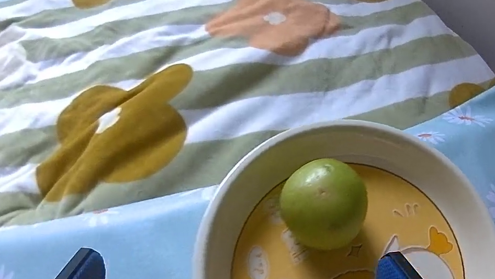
The green fruit seen at 322,204 measures 0.050 m across.
The bowl seen at 224,200 appears at a camera distance of 0.180 m.
